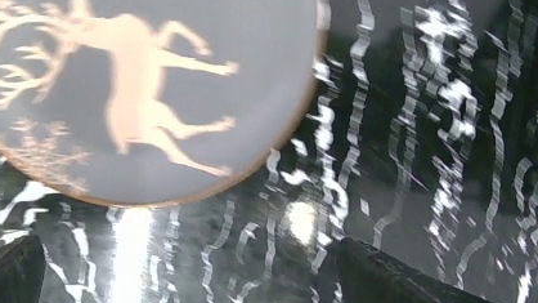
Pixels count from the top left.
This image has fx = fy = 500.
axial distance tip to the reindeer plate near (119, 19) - 16.7cm
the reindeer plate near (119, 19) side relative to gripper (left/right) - left
